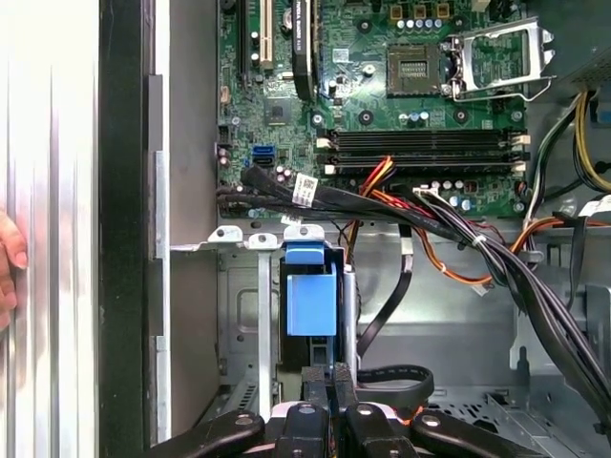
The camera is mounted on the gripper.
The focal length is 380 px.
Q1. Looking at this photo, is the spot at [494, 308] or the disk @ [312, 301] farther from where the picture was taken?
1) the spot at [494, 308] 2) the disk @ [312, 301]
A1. 1

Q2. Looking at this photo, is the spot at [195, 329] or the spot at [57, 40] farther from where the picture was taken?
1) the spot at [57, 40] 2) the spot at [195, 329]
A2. 1

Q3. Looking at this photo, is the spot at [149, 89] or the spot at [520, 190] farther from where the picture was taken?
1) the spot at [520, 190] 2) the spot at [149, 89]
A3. 1

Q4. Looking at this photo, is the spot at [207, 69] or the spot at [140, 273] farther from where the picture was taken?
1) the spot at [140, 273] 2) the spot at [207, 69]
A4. 2

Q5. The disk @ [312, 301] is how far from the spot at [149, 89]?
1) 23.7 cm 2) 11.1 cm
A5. 2

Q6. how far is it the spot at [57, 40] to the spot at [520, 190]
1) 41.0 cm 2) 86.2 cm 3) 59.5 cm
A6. 1

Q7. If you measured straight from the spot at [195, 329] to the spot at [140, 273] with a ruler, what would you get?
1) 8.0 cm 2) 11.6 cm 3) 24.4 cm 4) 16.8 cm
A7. 2

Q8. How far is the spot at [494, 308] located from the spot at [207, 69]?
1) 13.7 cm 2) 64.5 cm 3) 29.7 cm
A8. 3

